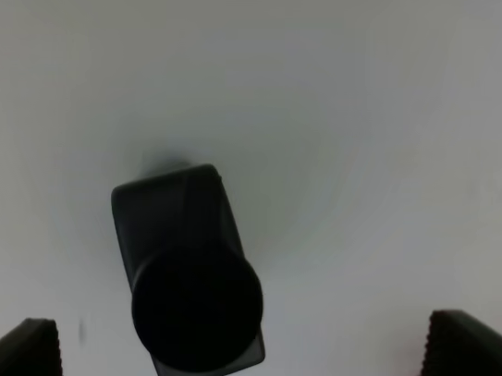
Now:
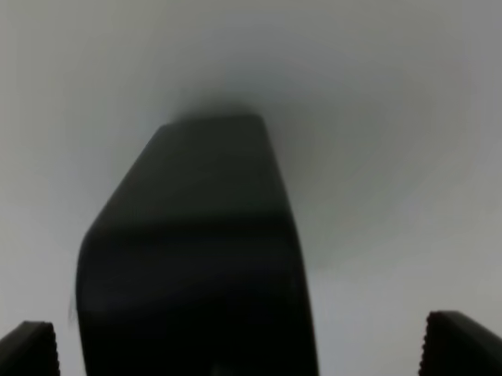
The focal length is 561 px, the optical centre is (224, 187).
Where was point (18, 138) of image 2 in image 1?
[44, 200]
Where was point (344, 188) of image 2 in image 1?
[264, 205]
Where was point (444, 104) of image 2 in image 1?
[314, 144]
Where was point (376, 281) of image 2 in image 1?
[297, 266]
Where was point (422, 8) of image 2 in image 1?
[290, 89]
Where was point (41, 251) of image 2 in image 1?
[63, 279]
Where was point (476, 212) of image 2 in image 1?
[350, 210]
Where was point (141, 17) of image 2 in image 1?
[121, 113]
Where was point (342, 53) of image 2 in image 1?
[247, 120]
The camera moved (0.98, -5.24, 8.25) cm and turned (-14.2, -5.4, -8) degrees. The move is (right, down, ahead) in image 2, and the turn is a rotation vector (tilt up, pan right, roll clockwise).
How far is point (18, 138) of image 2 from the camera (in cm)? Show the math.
Same point in image 1: (44, 200)
Lens distortion: small
With the camera's turn undone = (44, 200) rotated by (14.2, 5.4, 8) degrees = (106, 39)
Parallax in y = 39 − 138 = -99 px
Pixels from centre = 39 − 187 = -148 px
Depth = (focal length × move down − pixels from centre × move ahead) / parallax = (561 × (-5.24) − (-148) × 8.25) / (-99) = (-2939.64 − (-1221)) / (-99) = -1718.64 / (-99) = 17.4 cm
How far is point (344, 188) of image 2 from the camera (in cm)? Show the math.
Same point in image 1: (264, 205)
Lens distortion: small
With the camera's turn undone = (264, 205) rotated by (14.2, 5.4, 8) degrees = (326, 73)
Parallax in y = 73 − 188 = -115 px
Pixels from centre = 73 − 187 = -114 px
Depth = (focal length × move down − pixels from centre × move ahead) / parallax = (561 × (-5.24) − (-114) × 8.25) / (-115) = (-2939.64 − (-940.5)) / (-115) = -1999.14 / (-115) = 17.4 cm
